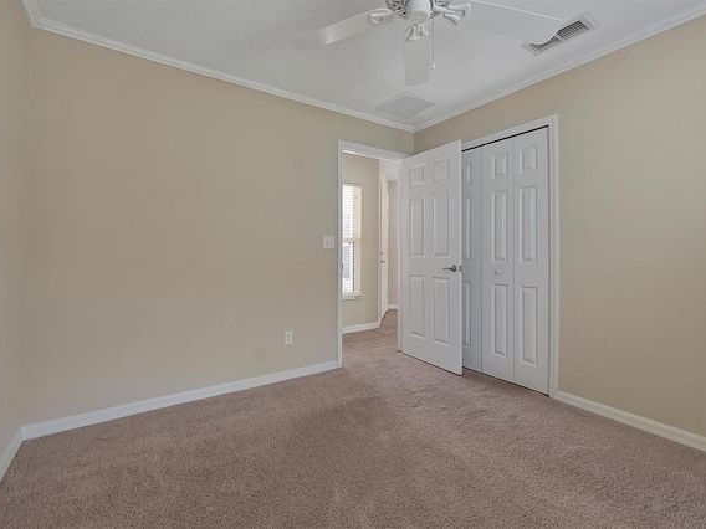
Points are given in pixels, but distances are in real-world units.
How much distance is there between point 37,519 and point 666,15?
13.2 ft

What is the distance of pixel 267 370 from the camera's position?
9.71 feet

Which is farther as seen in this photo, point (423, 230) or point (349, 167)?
point (349, 167)

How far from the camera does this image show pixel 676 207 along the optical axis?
1.95 m

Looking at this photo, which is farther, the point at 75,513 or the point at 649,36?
the point at 649,36

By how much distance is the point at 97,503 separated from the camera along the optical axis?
61.0 inches

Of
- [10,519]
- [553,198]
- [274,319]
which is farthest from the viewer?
[274,319]

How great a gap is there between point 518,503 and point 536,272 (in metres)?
1.70

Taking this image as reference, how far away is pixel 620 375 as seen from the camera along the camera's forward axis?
220cm

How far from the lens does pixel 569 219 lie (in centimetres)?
246

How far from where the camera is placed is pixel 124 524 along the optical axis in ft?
4.66

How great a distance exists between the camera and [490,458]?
1801mm

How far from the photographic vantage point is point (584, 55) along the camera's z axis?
91.4 inches

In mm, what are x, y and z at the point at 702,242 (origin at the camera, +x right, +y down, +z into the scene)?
(1968, -122, 1856)

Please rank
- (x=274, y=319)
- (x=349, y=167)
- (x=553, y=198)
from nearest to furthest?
(x=553, y=198) → (x=274, y=319) → (x=349, y=167)

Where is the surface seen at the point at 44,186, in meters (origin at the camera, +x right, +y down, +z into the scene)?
(-1.87, -0.47, 2.15)

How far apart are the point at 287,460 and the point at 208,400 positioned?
3.53 feet

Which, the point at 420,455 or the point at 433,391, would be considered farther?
the point at 433,391

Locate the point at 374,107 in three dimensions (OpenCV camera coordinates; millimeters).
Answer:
(215, -1515, 3301)

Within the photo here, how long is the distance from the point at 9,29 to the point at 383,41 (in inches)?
78.7

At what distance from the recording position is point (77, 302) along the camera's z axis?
7.36 feet

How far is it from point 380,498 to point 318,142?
9.12ft

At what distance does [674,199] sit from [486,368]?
187cm
